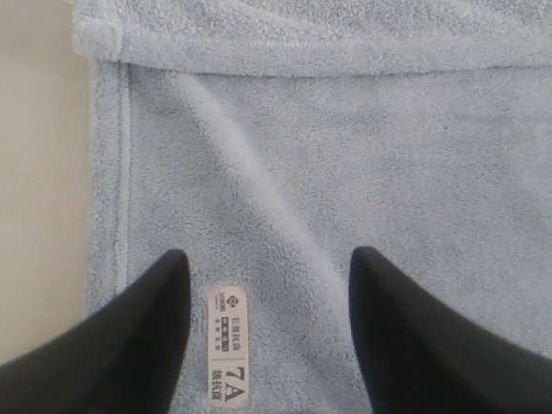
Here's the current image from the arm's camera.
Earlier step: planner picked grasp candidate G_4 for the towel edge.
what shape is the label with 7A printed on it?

narrow rectangle with rounded corners

what is distance of the white care label at (229, 347) to the camera
Give it in cm. Round it. Digits only.

25

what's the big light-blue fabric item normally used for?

It's used for drying skin or wiping up water.

Say the depth of the towel at (369, 161). Give it in cm. Round it. Digits only.

27

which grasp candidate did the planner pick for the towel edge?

G_4

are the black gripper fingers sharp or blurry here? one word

Blurry

Find the depth of the point at (542, 19). Give it in cm. Round it. Digits only.

29

The towel at (369, 161) and the point at (432, 265): distance, in cm? Round it. Digits only.

7

